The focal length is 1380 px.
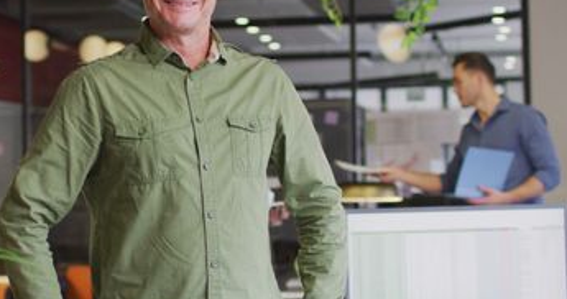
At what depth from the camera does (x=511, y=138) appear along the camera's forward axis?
685 centimetres

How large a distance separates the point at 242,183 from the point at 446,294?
1175mm

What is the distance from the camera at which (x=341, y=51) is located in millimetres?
10635

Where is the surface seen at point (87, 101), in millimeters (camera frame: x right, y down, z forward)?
(-368, -91, 2581)

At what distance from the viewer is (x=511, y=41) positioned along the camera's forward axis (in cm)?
1041

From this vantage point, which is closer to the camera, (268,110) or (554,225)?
(268,110)

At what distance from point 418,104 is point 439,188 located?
2476mm

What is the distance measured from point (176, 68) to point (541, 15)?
8.07m

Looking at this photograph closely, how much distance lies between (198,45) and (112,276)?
47 centimetres

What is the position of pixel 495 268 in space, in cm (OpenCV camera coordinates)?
(55, 31, 362)

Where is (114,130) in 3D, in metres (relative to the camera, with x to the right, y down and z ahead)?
(-0.32, -0.04, 2.58)

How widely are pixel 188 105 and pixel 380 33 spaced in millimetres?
8128

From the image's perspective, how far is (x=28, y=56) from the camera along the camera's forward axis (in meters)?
11.0

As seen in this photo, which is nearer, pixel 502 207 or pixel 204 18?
pixel 204 18

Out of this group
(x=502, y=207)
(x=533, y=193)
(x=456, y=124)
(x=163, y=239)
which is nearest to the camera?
(x=163, y=239)

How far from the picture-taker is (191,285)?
2.55 meters

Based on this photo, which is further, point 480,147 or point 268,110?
point 480,147

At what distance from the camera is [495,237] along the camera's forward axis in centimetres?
360

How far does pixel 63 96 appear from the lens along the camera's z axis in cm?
260

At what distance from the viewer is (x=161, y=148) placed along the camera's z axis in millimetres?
2563

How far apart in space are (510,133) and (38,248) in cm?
458

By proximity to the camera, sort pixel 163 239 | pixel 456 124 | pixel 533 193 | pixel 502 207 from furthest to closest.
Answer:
1. pixel 456 124
2. pixel 533 193
3. pixel 502 207
4. pixel 163 239

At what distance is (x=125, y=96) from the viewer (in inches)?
102
